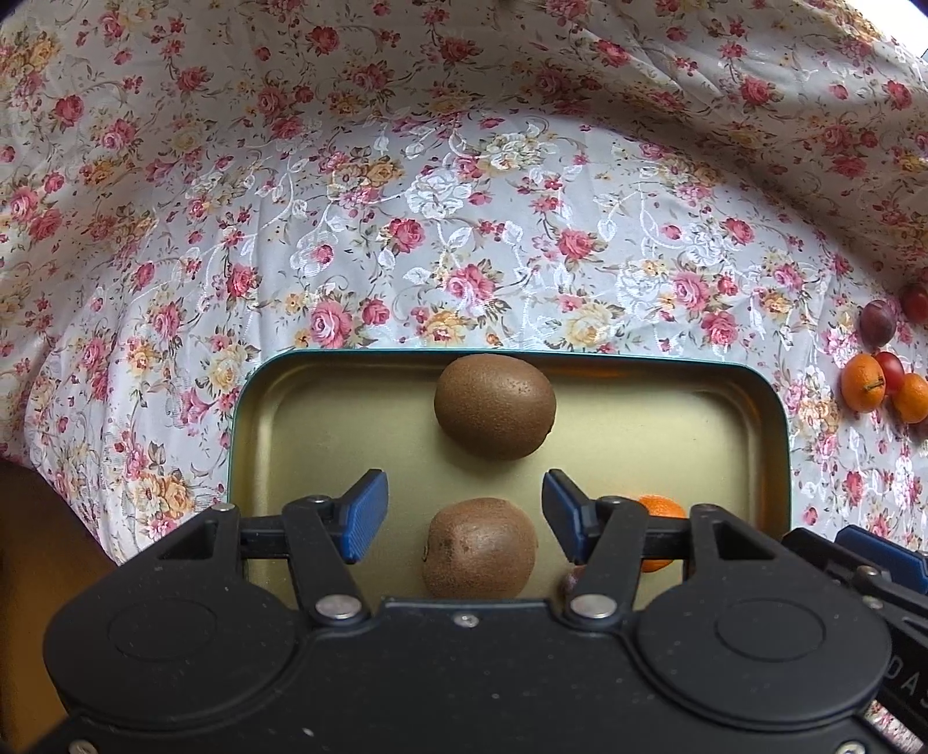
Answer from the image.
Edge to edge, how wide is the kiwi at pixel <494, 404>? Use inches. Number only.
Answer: 2.3
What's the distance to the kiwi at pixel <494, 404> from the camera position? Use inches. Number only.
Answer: 7.7
